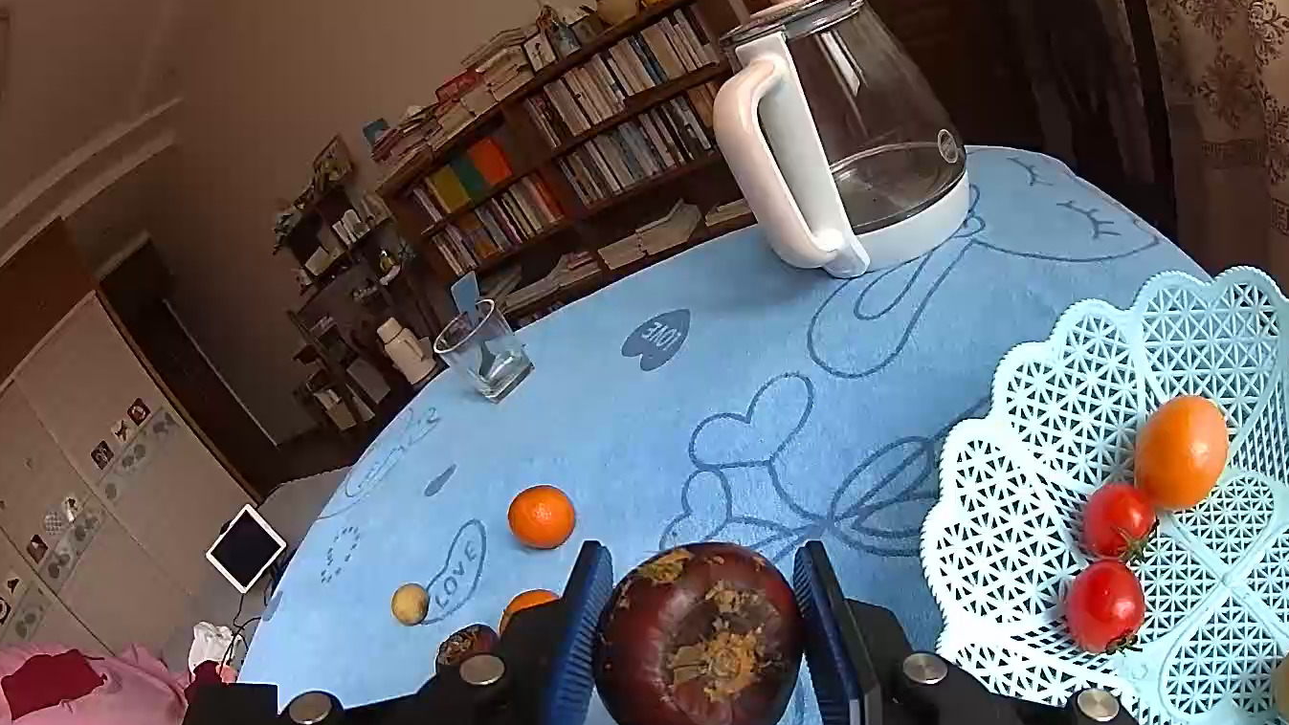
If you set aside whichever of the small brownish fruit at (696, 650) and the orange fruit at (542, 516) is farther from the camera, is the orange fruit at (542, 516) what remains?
no

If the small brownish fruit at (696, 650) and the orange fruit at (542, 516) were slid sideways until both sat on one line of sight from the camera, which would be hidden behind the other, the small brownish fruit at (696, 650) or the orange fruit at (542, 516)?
the orange fruit

